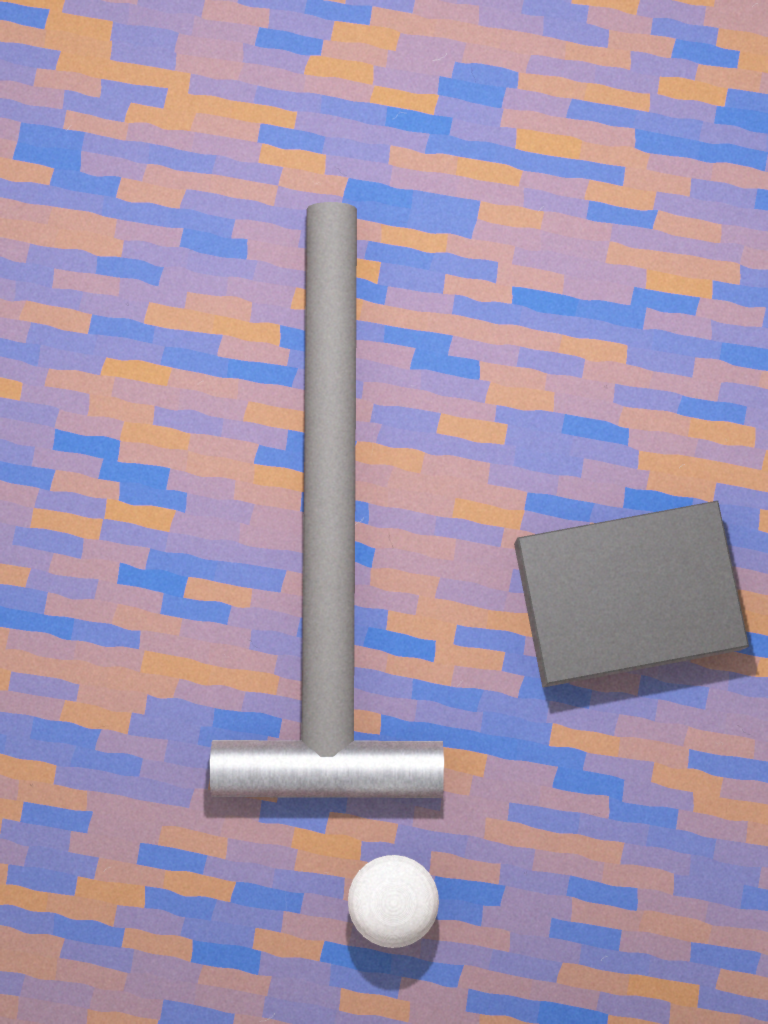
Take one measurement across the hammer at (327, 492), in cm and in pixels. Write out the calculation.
True size ~ 28.8 cm
Edges: (327, 202), (327, 796)
Apparent size = 796 - 202 = 594 px
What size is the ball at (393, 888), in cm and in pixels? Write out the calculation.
True size ~ 4.2 cm
Edges: (393, 855), (393, 947)
Apparent size = 947 - 855 = 92 px
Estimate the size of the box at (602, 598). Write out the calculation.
True size ~ 10.0 cm
Edges: (528, 612), (733, 574)
Apparent size = sqrt((733 - 528)**2 + (612 - 574)**2) = 208 px
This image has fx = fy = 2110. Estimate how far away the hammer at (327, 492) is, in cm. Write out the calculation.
Distance from the camera = focal length * true size / apparent size = 2110 * 28.8 / 594 = 102.3 cm
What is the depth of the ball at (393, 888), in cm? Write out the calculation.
Distance from the camera = focal length * true size / apparent size = 2110 * 4.2 / 92 = 96.3 cm
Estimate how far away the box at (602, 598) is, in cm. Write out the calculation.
Distance from the camera = focal length * true size / apparent size = 2110 * 10.0 / 208 = 101.4 cm
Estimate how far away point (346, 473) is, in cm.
101.7
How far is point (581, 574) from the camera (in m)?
1.006
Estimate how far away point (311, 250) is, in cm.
103.4
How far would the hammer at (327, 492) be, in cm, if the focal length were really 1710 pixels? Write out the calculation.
Distance from the camera = focal length * true size / apparent size = 1710 * 28.8 / 594 = 82.9 cm
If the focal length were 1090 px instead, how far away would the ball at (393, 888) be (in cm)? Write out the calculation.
Distance from the camera = focal length * true size / apparent size = 1090 * 4.2 / 92 = 49.8 cm
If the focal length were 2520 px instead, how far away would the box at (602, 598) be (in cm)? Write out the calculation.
Distance from the camera = focal length * true size / apparent size = 2520 * 10.0 / 208 = 121.2 cm
